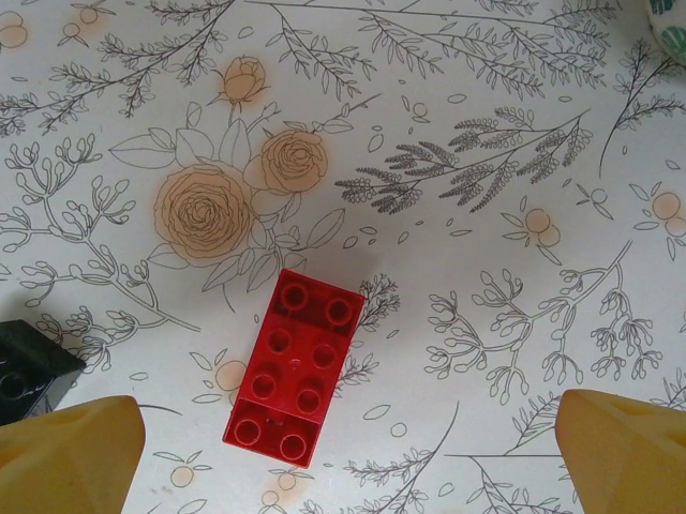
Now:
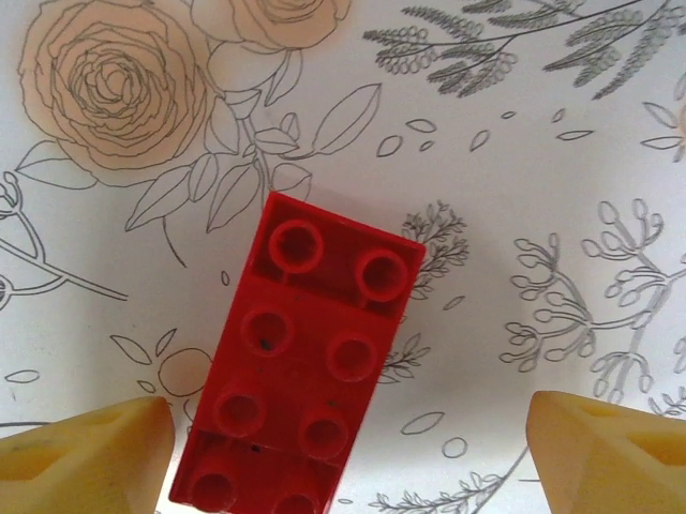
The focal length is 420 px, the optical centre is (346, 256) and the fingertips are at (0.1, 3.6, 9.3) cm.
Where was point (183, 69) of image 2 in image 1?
[237, 204]
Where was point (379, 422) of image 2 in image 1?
[348, 410]
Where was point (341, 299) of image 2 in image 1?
[319, 325]
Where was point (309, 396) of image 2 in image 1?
[301, 379]
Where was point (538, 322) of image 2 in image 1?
[448, 346]
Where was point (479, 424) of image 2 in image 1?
[414, 414]
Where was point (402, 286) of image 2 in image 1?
[350, 317]
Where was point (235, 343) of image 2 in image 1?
[262, 347]
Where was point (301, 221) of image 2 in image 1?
[297, 283]
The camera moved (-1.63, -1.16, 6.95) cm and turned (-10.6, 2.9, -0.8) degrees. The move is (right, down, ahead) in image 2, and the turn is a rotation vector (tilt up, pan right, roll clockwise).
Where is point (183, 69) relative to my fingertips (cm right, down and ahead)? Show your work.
In image 1: (237, 204)
Lens distortion: small
Corrected for the turn = (237, 204) rotated by (10.6, -2.9, 0.8) degrees = (210, 119)
Shift in y = 119 - 69 = 50 px
Pixels from centre = 119 - 256 = -137 px
Depth = (focal length · move down - pixels from centre · move ahead) / shift = (420 · (-1.16) - (-137) · 6.95) / 50 = (-487.2 - (-952.15)) / 50 = 464.95 / 50 = 9.3 cm
Right of the camera = (x - centre x) · depth / focal length = (183 - 346) · 9.3 / 420 = -3.6 cm
Down from the camera = (y - centre y) · depth / focal length = (69 - 256) · 9.3 / 420 = -4.1 cm
From the fingertips = (right, down, depth) - fingertips = (-3.6, -4.1, 9.3) - (0.1, 3.6, 9.3) = (-3.7, -7.7, 0.0) cm
Between the fingers? no
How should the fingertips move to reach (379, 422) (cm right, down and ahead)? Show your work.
In image 1: (348, 410)
Lens distortion: small
Corrected for the turn = (348, 410) rotated by (10.6, -2.9, 0.8) degrees = (326, 327)
Shift in y = 327 - 422 = -95 px
Pixels from centre = 327 - 256 = 71 px
Depth = (focal length · move down - pixels from centre · move ahead) / shift = (420 · (-1.16) - 71 · 6.95) / (-95) = (-487.2 - 493.45) / (-95) = -980.65 / (-95) = 10.3 cm
Right of the camera = (x - centre x) · depth / focal length = (379 - 346) · 10.3 / 420 = 0.8 cm
Down from the camera = (y - centre y) · depth / focal length = (422 - 256) · 10.3 / 420 = 4.1 cm
From the fingertips = (right, down, depth) - fingertips = (0.8, 4.1, 10.3) - (0.1, 3.6, 9.3) = (0.7, 0.5, 1.0) cm
Between the fingers? maybe
